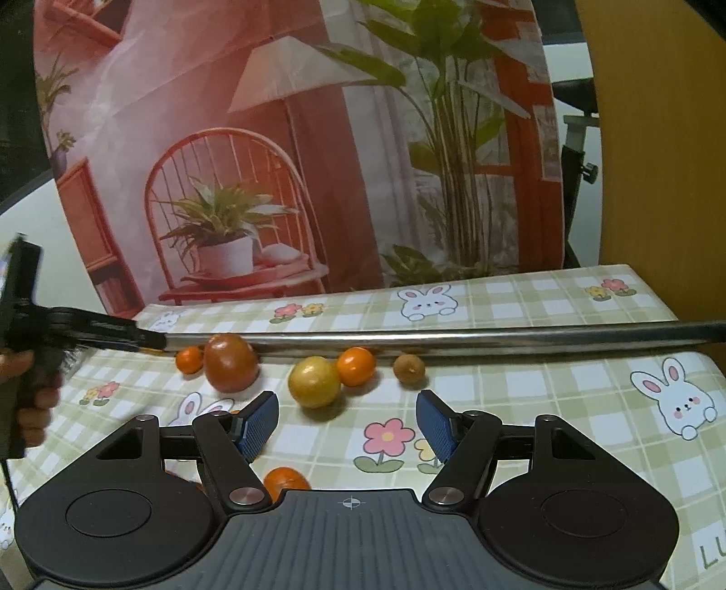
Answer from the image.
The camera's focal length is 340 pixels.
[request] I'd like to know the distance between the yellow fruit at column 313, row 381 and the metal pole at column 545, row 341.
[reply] approximately 21.1 cm
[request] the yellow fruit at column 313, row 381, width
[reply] approximately 4.4 cm
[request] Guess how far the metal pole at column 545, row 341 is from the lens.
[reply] approximately 27.1 cm
